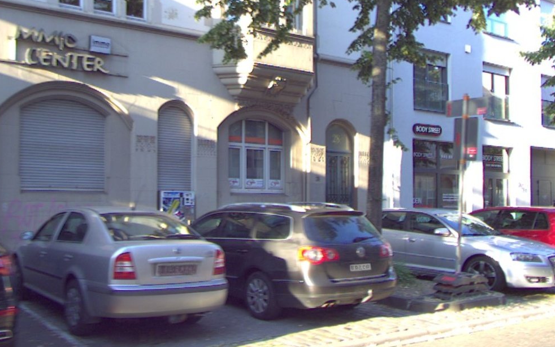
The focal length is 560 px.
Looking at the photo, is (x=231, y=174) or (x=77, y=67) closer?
(x=77, y=67)

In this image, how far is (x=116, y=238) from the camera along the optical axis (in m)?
5.70

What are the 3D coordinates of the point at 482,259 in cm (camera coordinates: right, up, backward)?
(341, -141, -1020)

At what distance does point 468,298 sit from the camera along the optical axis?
8693 mm

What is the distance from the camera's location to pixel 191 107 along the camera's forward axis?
13599 mm

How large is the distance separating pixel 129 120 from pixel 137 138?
1.46 ft

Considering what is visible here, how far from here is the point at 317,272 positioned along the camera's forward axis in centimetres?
694

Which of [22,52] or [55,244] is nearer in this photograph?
[55,244]

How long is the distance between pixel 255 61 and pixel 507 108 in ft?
41.5

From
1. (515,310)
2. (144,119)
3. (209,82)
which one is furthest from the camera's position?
(209,82)

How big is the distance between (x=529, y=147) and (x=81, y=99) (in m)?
19.1

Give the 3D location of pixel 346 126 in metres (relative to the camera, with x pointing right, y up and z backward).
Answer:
(1.96, 1.33, -17.29)

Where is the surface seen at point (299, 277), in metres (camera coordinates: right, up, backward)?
(0.24, -1.21, -6.89)

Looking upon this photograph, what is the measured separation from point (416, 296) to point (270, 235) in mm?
2483

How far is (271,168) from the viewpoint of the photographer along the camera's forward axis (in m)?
16.3

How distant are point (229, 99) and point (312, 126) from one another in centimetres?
290

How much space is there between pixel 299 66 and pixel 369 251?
8318mm

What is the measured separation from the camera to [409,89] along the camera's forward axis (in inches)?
753

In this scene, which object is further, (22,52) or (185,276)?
(22,52)

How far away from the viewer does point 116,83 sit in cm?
1232

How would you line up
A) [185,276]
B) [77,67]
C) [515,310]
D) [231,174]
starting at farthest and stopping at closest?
[231,174]
[77,67]
[515,310]
[185,276]

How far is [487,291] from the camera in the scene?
910cm

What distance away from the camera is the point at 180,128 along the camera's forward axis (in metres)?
13.6
